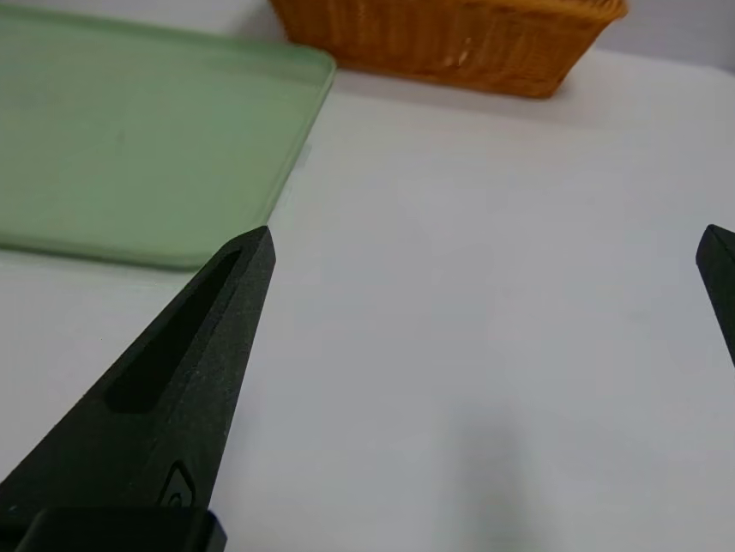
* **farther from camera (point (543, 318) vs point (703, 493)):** Point (543, 318).
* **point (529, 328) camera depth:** 258 millimeters.
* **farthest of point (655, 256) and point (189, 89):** Point (189, 89).
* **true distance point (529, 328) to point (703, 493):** 98 millimeters.
